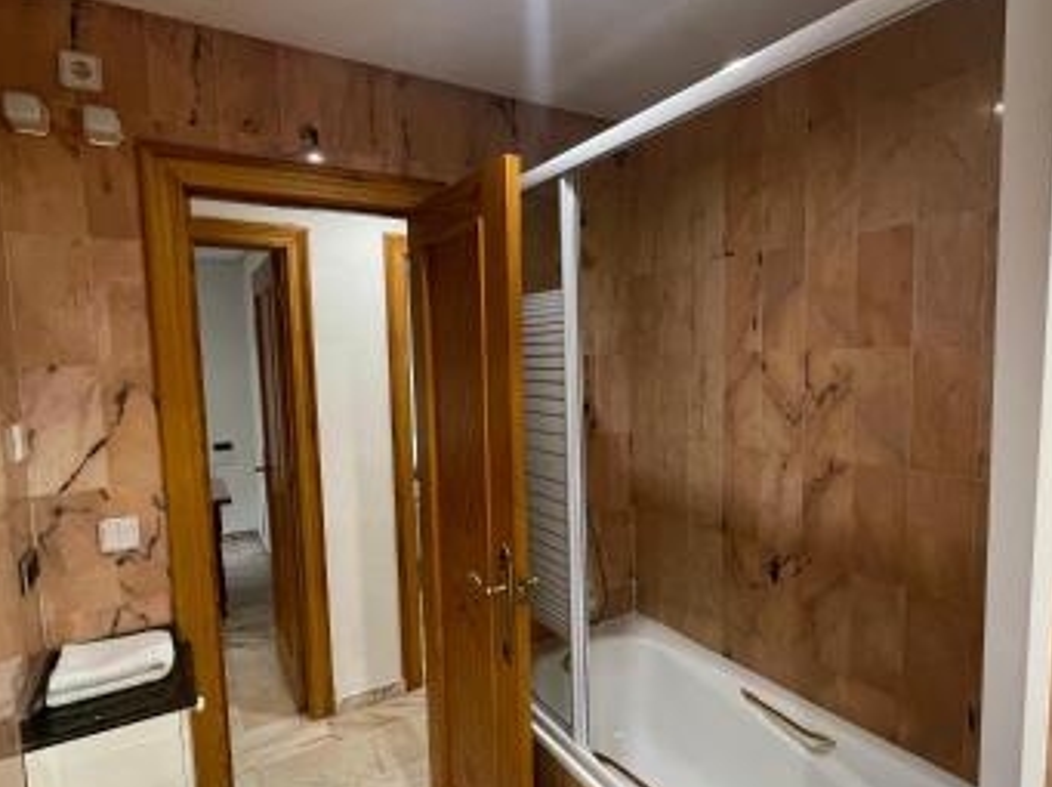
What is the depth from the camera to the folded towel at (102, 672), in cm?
152.1
